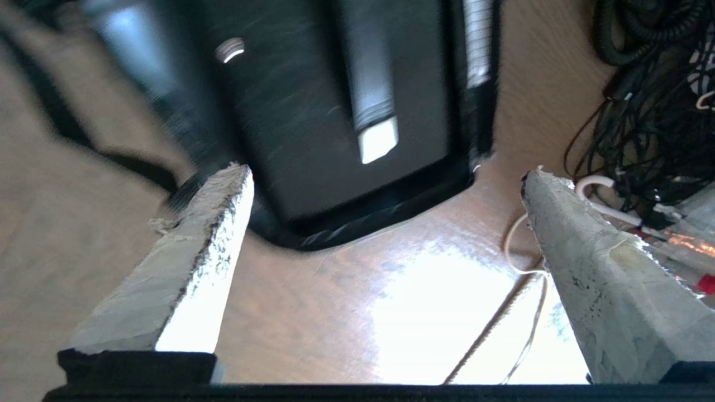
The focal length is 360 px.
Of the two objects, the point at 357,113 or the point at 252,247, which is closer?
the point at 357,113

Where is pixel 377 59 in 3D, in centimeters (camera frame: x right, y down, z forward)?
(1.3, -9.4, 23.4)

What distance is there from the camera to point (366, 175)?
0.28m

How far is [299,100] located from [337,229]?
3.96 inches

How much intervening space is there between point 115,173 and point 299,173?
0.19 meters

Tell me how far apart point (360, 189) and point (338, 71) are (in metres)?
0.09

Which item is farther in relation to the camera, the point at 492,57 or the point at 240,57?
the point at 492,57

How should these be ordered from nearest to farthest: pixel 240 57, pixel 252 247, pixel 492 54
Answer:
pixel 240 57
pixel 492 54
pixel 252 247

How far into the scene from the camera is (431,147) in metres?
0.29

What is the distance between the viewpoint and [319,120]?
23.8cm

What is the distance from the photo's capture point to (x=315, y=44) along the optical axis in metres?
0.21

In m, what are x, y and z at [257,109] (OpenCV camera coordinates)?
(-0.062, -0.058, 0.221)

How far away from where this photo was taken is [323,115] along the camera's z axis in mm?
238

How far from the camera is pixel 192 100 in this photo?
0.20 metres

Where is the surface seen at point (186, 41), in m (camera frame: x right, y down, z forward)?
(-0.089, -0.085, 0.187)

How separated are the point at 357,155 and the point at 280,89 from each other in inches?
2.90

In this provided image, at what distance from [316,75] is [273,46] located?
0.099 ft

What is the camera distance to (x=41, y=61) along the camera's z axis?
273 millimetres

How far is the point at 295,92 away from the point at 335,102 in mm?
28

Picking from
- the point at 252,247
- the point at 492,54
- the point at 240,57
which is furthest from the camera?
the point at 252,247

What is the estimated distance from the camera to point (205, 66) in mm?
197

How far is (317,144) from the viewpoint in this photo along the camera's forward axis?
0.811 ft

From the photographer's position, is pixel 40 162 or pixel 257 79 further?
pixel 40 162
